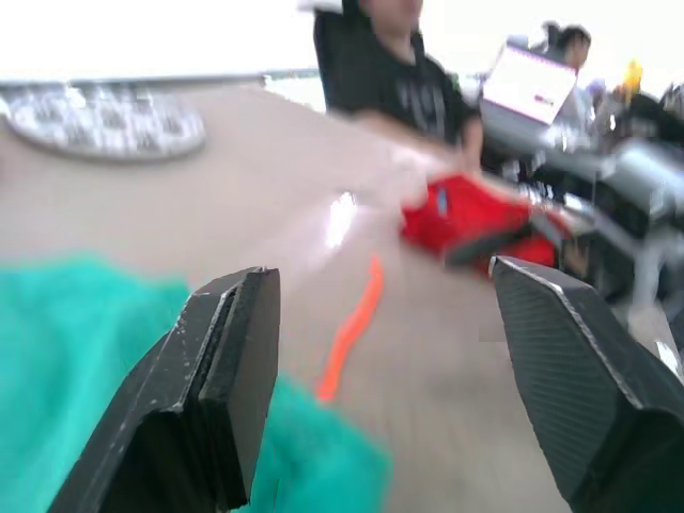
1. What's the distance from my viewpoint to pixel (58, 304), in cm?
24.4 cm
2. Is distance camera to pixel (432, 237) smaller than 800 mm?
yep
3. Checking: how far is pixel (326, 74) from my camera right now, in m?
1.050 m
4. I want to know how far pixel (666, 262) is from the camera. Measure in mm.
261 mm
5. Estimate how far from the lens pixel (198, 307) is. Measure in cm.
7.2 cm
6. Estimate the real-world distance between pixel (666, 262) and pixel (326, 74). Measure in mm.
943 mm
